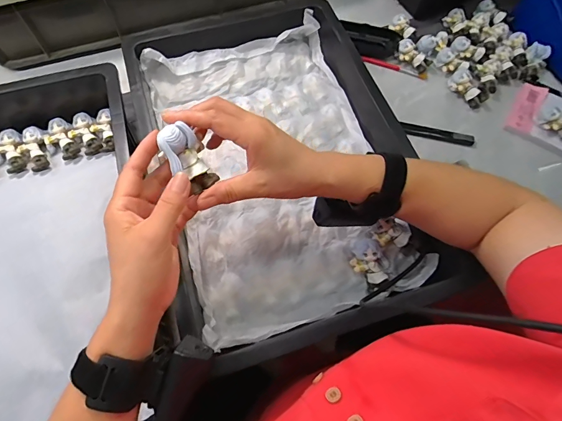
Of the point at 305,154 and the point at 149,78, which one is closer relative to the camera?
the point at 305,154

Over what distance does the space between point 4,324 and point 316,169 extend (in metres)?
0.38

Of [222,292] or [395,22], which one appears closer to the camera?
[222,292]

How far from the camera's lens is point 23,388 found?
36.8cm

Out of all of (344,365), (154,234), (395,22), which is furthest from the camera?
(395,22)

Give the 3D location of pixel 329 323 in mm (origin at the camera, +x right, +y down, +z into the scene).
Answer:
(45, 105, 340)

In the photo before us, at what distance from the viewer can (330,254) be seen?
0.43 m

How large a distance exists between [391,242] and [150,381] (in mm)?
295

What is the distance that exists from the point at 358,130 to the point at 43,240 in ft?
1.41

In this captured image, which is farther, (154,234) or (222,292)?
(222,292)

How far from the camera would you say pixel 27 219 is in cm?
42.2

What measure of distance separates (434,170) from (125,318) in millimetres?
289

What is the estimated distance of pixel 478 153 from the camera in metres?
0.50

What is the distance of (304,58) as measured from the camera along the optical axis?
529 millimetres

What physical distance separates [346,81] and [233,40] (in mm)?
177

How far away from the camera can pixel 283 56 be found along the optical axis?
516 mm

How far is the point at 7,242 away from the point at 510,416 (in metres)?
0.50

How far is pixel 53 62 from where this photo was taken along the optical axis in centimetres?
52.1

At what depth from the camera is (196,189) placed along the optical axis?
295 millimetres

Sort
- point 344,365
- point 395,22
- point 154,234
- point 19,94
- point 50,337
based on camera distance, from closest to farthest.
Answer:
point 154,234
point 344,365
point 50,337
point 19,94
point 395,22

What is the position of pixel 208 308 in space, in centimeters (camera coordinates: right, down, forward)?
(-7.8, 10.4, 37.7)

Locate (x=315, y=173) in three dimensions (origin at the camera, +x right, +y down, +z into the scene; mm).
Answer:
(30, -34, 310)

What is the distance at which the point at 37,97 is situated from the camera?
0.47 meters
